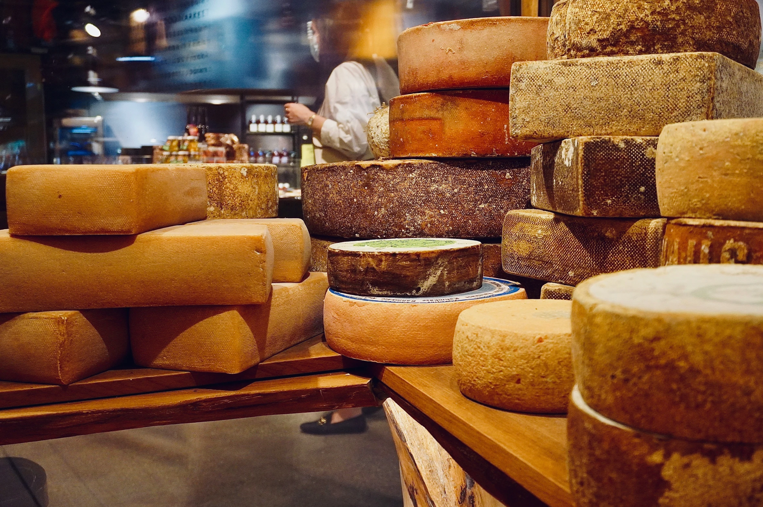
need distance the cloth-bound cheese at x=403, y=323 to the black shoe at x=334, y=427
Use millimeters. 1296 millimeters
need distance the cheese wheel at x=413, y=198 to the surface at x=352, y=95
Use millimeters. 1393 millimeters
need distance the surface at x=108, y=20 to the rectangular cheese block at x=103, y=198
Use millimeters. 2055 millimeters
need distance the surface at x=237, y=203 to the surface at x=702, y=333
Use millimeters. 1259 millimeters
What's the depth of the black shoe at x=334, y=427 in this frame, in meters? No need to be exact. 2.85 meters
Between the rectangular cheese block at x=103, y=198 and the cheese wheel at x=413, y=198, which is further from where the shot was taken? the cheese wheel
